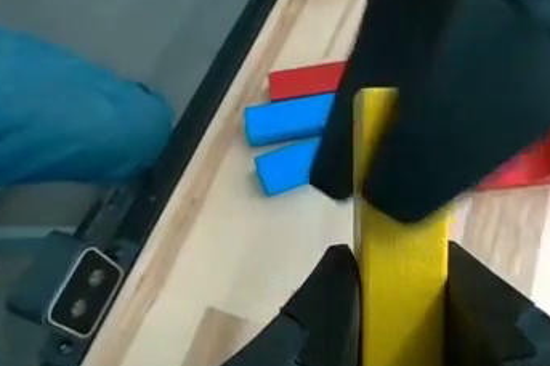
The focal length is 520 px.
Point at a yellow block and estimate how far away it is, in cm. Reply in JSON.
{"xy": [398, 249], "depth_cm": 8.6}
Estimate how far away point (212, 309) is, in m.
0.30
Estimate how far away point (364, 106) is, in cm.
8.4
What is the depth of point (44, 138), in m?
0.64
